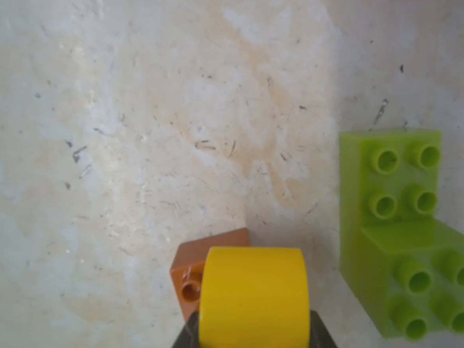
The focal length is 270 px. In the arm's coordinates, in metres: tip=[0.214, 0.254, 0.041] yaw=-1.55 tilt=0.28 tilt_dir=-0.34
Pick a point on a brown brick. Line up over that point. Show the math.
Brown brick: pixel (191, 270)
Spot straight below the gripper: (258, 317)
Offset right in the picture ≈ -0.025 m
Offset up in the picture ≈ 0.013 m
Picture right, in the arm's axes = (cos(yaw), sin(yaw)) = (cos(-1.55), sin(-1.55)) = (0.021, -1.000)
Picture up, in the arm's axes = (-sin(yaw), cos(yaw)) = (1.000, 0.021)
Move = offset right * picture right + offset up * picture up = -0.025 * (0.021, -1.000) + 0.013 * (1.000, 0.021) = (0.012, 0.025) m
Goal = tip + move = (0.214, 0.254) + (0.012, 0.025) = (0.226, 0.279) m
Length of the move = sqrt(0.012^2 + 0.025^2) = 0.028 m
Lined up to begin with (within 0.02 m)? 0.028 >= 0.02, so no
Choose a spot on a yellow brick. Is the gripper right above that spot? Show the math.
Yellow brick: pixel (254, 292)
Spot straight below the gripper: (258, 317)
Offset right in the picture ≈ -0.004 m
Offset up in the picture ≈ 0.022 m
Picture right, in the arm's axes = (cos(yaw), sin(yaw)) = (cos(-1.55), sin(-1.55)) = (0.021, -1.000)
Picture up, in the arm's axes = (-sin(yaw), cos(yaw)) = (1.000, 0.021)
Move = offset right * picture right + offset up * picture up = -0.004 * (0.021, -1.000) + 0.022 * (1.000, 0.021) = (0.022, 0.004) m
Goal = tip + move = (0.214, 0.254) + (0.022, 0.004) = (0.236, 0.258) m
Length of the move = sqrt(0.022^2 + 0.004^2) = 0.022 m
Lined up (within 0.02 m)? 0.022 >= 0.02, so no
